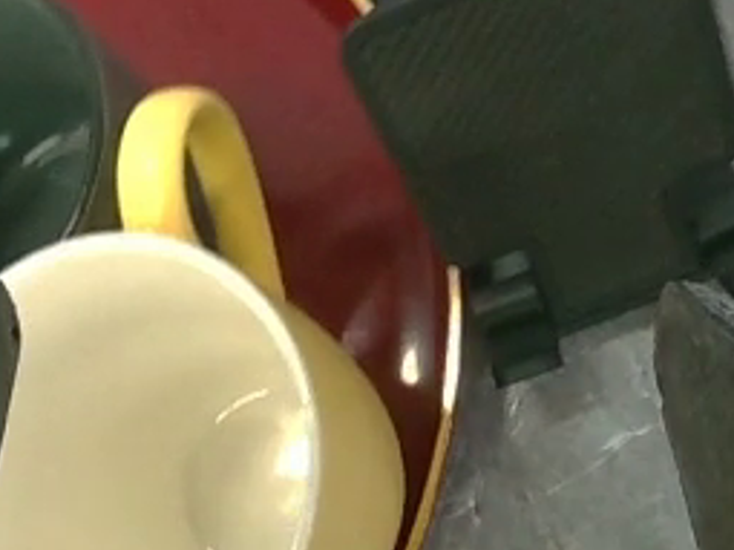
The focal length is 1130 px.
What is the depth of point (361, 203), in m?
0.302
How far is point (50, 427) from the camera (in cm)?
21.9
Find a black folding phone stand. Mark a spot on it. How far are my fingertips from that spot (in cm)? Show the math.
Where the fingertips would meet: pixel (334, 318), depth: about 14.9 cm
Black folding phone stand: pixel (536, 59), depth: about 21.3 cm
Forward = object depth - fingertip depth = 21.3 - 14.9 = 6.4 cm
Right of the fingertips: about 3.7 cm
Down from the fingertips: about -4.0 cm
Straight-line distance = sqrt(forward^2 + right^2 + down^2) = sqrt(6.4^2 + 3.7^2 + (-4.0)^2) = 8.4 cm
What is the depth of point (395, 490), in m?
0.233
